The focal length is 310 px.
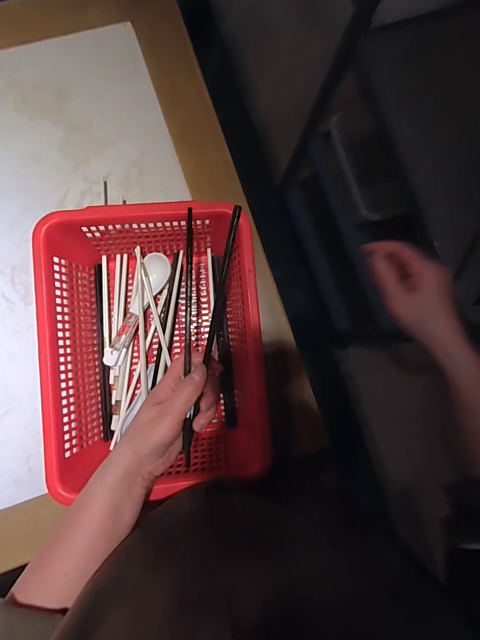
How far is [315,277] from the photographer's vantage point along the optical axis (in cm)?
132.3

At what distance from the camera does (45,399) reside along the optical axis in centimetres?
34.8

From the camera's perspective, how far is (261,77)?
4.872 ft

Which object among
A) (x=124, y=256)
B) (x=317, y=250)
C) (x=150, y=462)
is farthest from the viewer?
(x=317, y=250)

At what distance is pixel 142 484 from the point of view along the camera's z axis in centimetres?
29.3

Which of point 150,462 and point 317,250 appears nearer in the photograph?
point 150,462

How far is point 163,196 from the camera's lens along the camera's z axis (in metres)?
0.480

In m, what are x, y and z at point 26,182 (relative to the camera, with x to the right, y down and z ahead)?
(-0.313, -0.201, 0.461)

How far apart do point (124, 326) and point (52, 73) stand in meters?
0.398

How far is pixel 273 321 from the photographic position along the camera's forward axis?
47.3 cm

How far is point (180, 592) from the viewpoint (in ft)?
0.708

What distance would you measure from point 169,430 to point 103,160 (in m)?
0.414

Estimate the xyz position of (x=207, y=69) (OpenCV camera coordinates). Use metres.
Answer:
(-0.114, -0.893, 1.122)

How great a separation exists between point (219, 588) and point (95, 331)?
13.33 inches

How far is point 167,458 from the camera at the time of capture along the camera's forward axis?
30.9 cm

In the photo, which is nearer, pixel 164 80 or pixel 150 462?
pixel 150 462

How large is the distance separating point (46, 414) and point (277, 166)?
1.260 meters

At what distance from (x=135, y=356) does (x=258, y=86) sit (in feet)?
5.145

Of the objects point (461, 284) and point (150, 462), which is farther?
point (461, 284)

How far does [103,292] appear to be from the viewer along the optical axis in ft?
1.451

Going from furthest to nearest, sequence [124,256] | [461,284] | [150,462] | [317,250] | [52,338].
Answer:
[317,250]
[461,284]
[124,256]
[52,338]
[150,462]

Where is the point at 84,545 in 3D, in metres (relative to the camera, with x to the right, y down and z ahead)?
(-0.131, 0.189, 0.264)

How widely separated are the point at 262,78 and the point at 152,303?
1.545m
